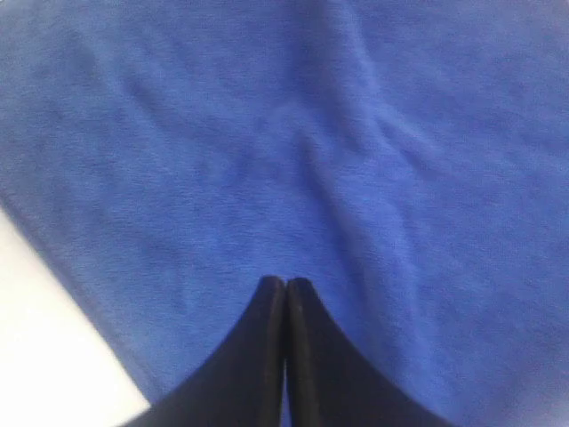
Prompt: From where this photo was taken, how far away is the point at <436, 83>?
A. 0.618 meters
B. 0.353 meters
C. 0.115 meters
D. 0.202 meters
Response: D

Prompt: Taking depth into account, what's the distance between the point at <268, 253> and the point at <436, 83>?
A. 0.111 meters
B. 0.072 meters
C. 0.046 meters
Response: A

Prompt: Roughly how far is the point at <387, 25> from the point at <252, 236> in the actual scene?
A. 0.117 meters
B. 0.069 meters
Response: A

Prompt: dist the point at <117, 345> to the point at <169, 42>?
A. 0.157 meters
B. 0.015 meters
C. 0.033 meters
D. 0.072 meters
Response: A

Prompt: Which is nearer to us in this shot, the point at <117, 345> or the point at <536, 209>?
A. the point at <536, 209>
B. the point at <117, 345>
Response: A

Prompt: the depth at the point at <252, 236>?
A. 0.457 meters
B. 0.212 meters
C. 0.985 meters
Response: B

